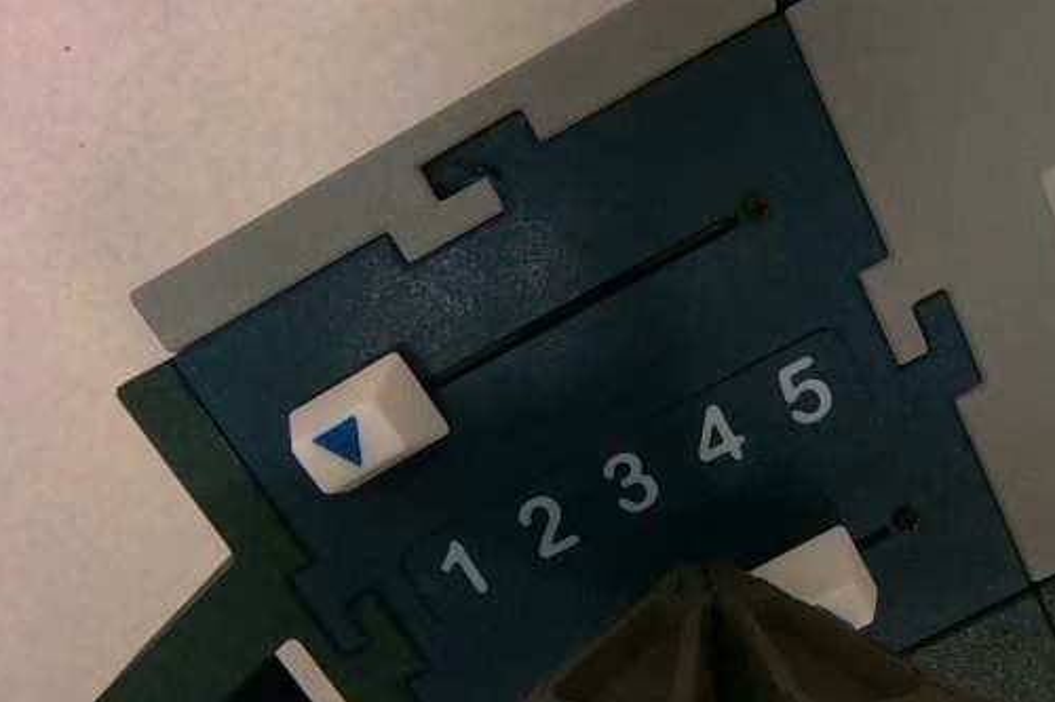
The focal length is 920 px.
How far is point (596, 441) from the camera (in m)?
0.138
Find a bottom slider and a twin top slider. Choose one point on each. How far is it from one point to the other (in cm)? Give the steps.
Bottom slider: at (819, 572), depth ≈ 14.1 cm
Twin top slider: at (368, 435), depth ≈ 12.1 cm
Offset in the image plane ≈ 6.7 cm
Depth offset = 14.1 - 12.1 = 2.0 cm
Straight-line distance = sqrt(offset in the image plane^2 + depth offset^2) = sqrt(6.7^2 + 2.0^2) = 7.0 cm
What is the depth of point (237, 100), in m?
0.201
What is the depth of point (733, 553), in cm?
14.5
